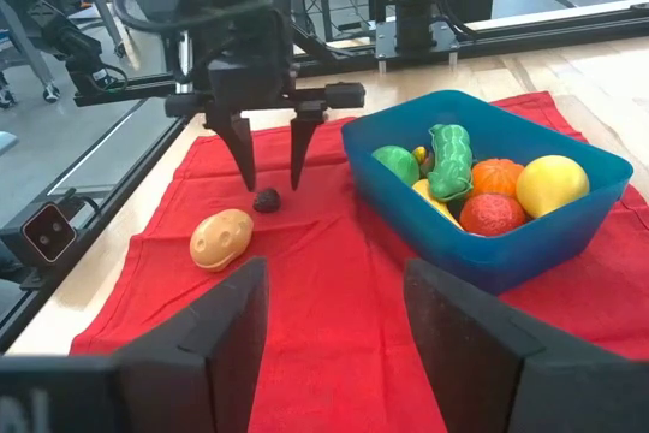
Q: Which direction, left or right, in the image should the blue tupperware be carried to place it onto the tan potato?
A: left
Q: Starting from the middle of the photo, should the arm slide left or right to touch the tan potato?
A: left
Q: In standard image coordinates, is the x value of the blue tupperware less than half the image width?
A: no
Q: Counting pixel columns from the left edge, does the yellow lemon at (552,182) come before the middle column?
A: no
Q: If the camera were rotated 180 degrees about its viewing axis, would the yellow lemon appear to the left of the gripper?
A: yes
